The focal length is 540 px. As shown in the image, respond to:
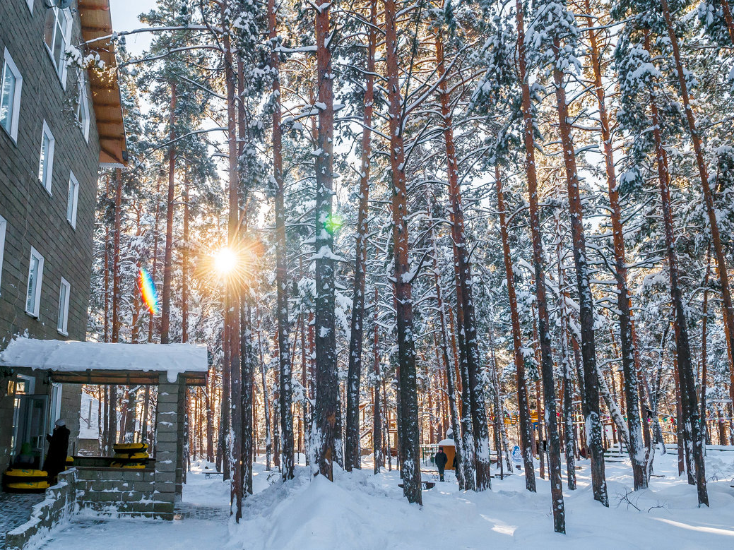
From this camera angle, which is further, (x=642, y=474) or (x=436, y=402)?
(x=436, y=402)

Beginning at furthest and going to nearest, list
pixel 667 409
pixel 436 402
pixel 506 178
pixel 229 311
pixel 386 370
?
pixel 667 409
pixel 436 402
pixel 386 370
pixel 506 178
pixel 229 311

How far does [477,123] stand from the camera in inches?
735

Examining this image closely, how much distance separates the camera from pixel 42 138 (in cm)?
1350

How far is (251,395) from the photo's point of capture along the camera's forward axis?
49.0ft

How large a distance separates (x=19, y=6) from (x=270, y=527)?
40.1 ft

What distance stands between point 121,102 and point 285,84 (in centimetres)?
599

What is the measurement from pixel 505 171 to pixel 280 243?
8350 millimetres

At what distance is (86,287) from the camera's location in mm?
19034

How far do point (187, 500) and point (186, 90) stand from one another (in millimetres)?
14937

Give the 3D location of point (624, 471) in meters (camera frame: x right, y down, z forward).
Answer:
(14.37, 11.04, 31.07)

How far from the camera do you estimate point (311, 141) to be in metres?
16.8

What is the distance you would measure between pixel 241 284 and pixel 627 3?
11.9m

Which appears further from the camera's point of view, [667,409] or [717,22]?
[667,409]

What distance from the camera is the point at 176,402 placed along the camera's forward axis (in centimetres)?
1222

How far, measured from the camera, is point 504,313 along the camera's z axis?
32.8m

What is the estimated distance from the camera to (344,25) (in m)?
14.7

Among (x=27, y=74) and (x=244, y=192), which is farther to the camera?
(x=244, y=192)

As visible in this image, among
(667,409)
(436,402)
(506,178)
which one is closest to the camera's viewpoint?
(506,178)

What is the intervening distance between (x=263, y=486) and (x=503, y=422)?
24.5 metres

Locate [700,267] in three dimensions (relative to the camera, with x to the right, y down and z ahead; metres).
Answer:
(12.96, -0.28, 21.73)

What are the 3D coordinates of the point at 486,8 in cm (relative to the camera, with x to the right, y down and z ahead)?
(301, -675, 1389)

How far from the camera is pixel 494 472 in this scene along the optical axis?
109 feet
